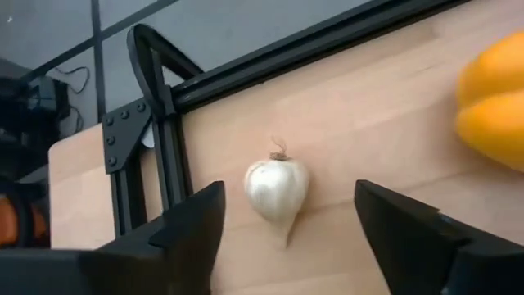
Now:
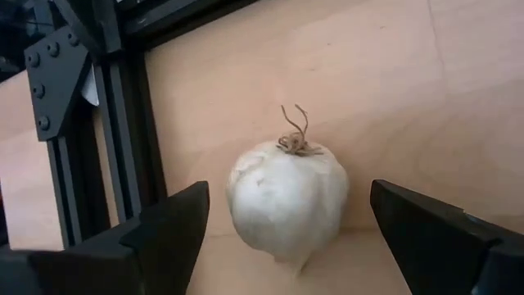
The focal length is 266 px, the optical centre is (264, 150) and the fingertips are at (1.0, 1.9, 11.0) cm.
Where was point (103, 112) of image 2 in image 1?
[157, 151]
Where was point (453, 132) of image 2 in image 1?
[360, 148]
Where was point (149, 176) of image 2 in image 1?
[185, 192]
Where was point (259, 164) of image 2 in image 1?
[261, 165]
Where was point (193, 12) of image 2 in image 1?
[216, 92]
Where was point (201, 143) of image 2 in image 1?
[220, 168]
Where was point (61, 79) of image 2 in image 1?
[127, 132]
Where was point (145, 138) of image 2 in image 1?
[183, 168]
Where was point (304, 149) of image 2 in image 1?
[285, 157]
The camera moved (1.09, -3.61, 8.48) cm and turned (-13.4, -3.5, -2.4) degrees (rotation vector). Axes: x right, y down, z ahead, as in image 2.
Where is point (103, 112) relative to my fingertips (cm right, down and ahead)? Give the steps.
In image 1: (157, 151)
Lens distortion: small
With the camera's turn undone = (157, 151) rotated by (13.4, 3.5, 2.4) degrees = (174, 84)
Disparity in x = 174 − 103 = 71 px
Pixels from centre = 174 − 264 = -90 px
Depth = (focal length × move right − pixels from centre × move ahead) / disparity = (266 × 1.09 − (-90) × 8.48) / 71 = (289.94 − (-763.2)) / 71 = 1053.14 / 71 = 14.8 cm
Right of the camera = (x − centre x) × depth / focal length = (103 − 264) × 14.8 / 266 = -9.0 cm
Down from the camera = (y − centre y) × depth / focal length = (112 − 150) × 14.8 / 266 = -2.1 cm
From the fingertips = (right, down, depth) − fingertips = (-9.0, -2.1, 14.8) − (1.0, 1.9, 11.0) = (-10.0, -4.0, 3.8) cm
Between the fingers? no
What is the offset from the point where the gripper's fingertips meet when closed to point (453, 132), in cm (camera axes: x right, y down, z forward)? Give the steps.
In image 1: (360, 148)
Lens distortion: small
With the camera's turn undone = (360, 148) rotated by (13.4, 3.5, 2.4) degrees = (383, 88)
Disparity in x = 383 − 453 = -70 px
Pixels from centre = 383 − 264 = 119 px
Depth = (focal length × move right − pixels from centre × move ahead) / disparity = (266 × 1.09 − 119 × 8.48) / (-70) = (289.94 − 1009.12) / (-70) = -719.18 / (-70) = 10.3 cm
Right of the camera = (x − centre x) × depth / focal length = (453 − 264) × 10.3 / 266 = 7.3 cm
Down from the camera = (y − centre y) × depth / focal length = (132 − 150) × 10.3 / 266 = -0.7 cm
From the fingertips = (right, down, depth) − fingertips = (7.3, -0.7, 10.3) − (1.0, 1.9, 11.0) = (6.3, -2.6, -0.7) cm
Between the fingers? no
